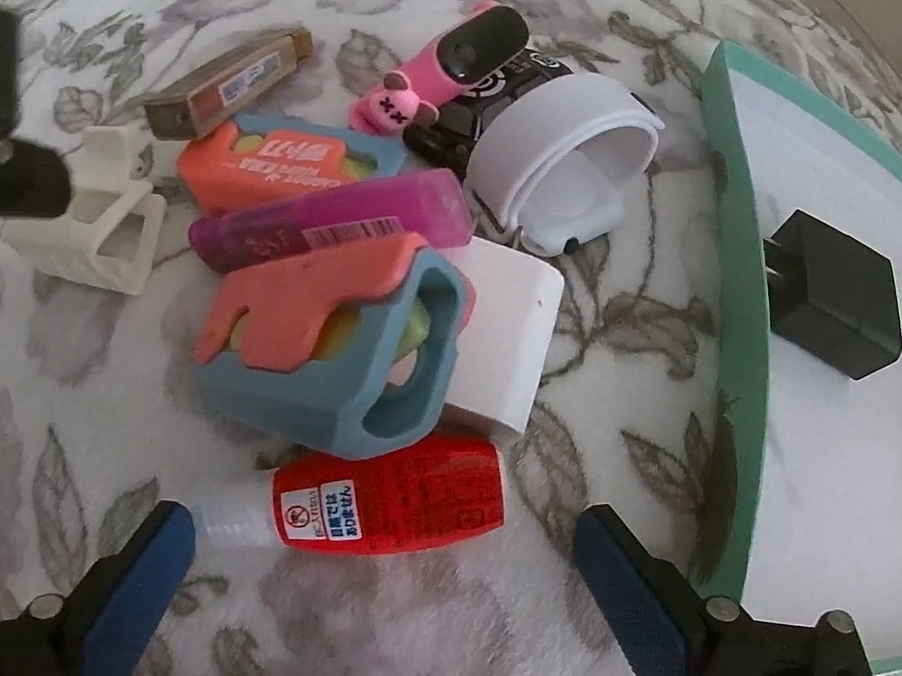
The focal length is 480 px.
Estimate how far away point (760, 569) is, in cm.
10.3
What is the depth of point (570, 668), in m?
0.10
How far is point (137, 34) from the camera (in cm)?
19.2
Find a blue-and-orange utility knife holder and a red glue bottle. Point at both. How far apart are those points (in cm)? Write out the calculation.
Blue-and-orange utility knife holder: pixel (334, 407), depth ≈ 7.9 cm
Red glue bottle: pixel (425, 495), depth ≈ 10.1 cm
Difference across the image ≈ 2.7 cm
Depth difference = 10.1 − 7.9 = 2.2 cm
Total distance = √(difference across the image² + depth difference²) = √(2.7² + 2.2²) = 3.5 cm
